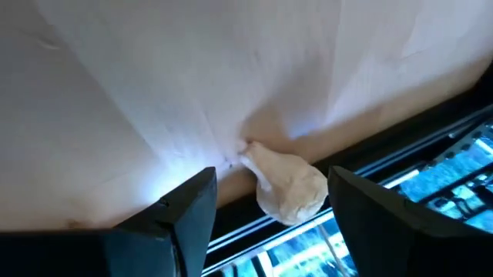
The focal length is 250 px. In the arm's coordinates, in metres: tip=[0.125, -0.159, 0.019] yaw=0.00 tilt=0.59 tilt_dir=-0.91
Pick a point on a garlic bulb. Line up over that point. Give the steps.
Garlic bulb: at (289, 188)
Going straight down, the gripper lands at: (242, 130)
Offset right in the image ≈ 0.019 m
Offset up in the image ≈ -0.033 m
Image right, in the arm's axes = (cos(yaw), sin(yaw)) = (cos(0.00), sin(0.00)) = (1.000, 0.000)
Image up, in the arm's axes = (-sin(yaw), cos(yaw)) = (0.000, 1.000)
Move = offset right * image right + offset up * image up = 0.019 * (1.000, 0.000) + (-0.033) * (0.000, 1.000) = (0.019, -0.033) m
Goal = tip + move = (0.125, -0.159) + (0.019, -0.033) = (0.144, -0.192) m
Length of the move = sqrt(0.019^2 + (-0.033)^2) = 0.038 m
Lined up already (within 0.02 m)? 0.038 >= 0.02, so no
